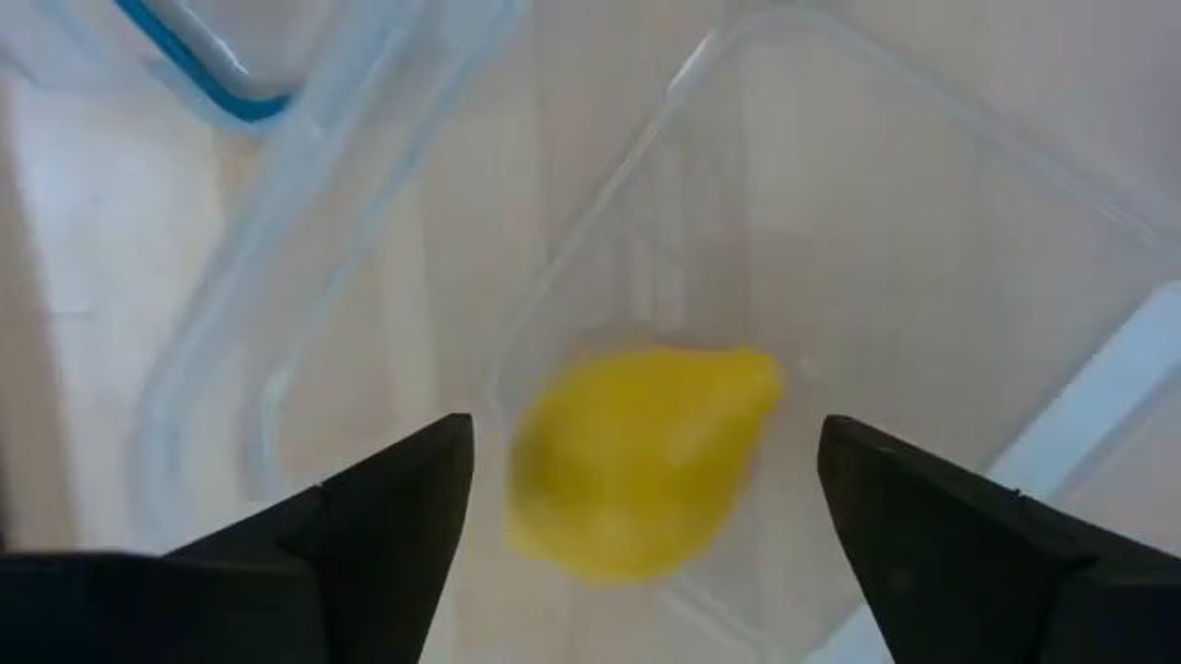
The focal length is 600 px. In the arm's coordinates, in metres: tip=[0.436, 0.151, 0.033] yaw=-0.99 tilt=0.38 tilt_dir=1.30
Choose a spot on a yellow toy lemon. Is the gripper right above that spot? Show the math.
Yellow toy lemon: pixel (633, 445)
Where the gripper would land: (662, 428)
Offset right in the picture ~ -0.006 m
Offset up in the picture ~ -0.003 m
Picture right, in the arm's axes = (cos(yaw), sin(yaw)) = (cos(-0.99), sin(-0.99)) = (0.549, -0.836)
Picture up, in the arm's axes = (-sin(yaw), cos(yaw)) = (0.836, 0.549)
Move = offset right * picture right + offset up * picture up = -0.006 * (0.549, -0.836) + (-0.003) * (0.836, 0.549) = (-0.006, 0.003) m
New position = tip + move = (0.436, 0.151) + (-0.006, 0.003) = (0.430, 0.154) m
Distance to move = sqrt((-0.006)**2 + 0.003**2) = 0.007 m
Lined up (within 0.02 m)? 0.007 < 0.02, so yes
